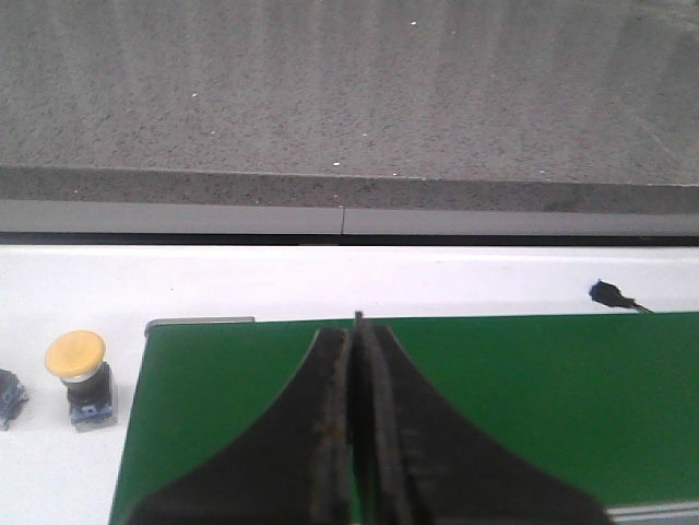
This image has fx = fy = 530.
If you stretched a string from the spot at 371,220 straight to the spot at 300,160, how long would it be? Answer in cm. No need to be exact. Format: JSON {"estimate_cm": 10}
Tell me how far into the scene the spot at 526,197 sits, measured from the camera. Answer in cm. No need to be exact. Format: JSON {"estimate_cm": 55}
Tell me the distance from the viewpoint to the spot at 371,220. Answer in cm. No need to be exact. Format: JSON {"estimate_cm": 57}
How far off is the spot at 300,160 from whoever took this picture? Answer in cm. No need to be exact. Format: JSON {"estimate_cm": 53}
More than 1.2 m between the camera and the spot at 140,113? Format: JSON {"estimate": false}
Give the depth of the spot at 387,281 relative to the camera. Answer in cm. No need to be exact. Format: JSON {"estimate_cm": 55}
